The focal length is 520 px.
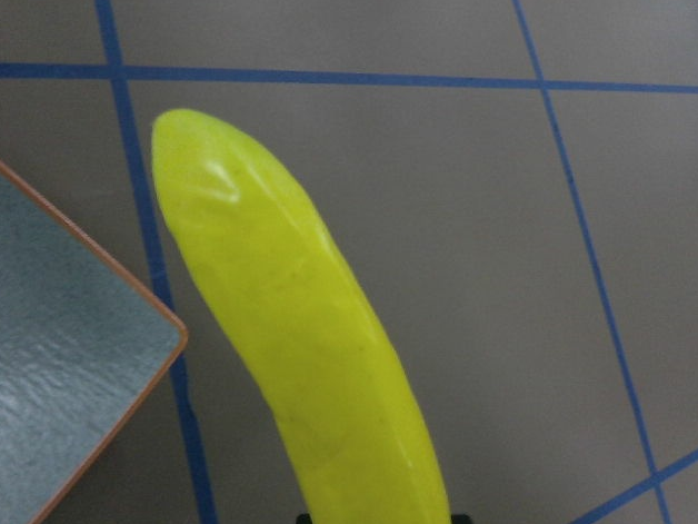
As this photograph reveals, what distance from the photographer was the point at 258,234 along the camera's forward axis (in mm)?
148

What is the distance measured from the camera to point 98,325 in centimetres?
25.1

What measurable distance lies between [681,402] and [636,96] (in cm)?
31.7

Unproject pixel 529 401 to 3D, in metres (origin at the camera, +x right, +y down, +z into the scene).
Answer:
(0.146, 0.113, 0.418)

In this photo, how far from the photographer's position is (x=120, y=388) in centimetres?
24.8

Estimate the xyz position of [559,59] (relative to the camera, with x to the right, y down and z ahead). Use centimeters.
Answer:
(20.6, -19.8, 50.6)

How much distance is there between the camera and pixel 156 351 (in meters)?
0.256

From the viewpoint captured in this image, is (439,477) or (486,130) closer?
(439,477)

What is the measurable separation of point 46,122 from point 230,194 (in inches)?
8.62

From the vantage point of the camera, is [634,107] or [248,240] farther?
[634,107]

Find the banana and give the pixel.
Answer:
(302,349)

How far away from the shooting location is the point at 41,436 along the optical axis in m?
0.232

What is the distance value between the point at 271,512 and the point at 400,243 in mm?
203

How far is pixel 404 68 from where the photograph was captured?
0.421 metres

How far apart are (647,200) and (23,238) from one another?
21.27 inches

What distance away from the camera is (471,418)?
1.284 feet

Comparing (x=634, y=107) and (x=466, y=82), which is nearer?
(x=466, y=82)

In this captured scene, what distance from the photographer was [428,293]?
1.293ft
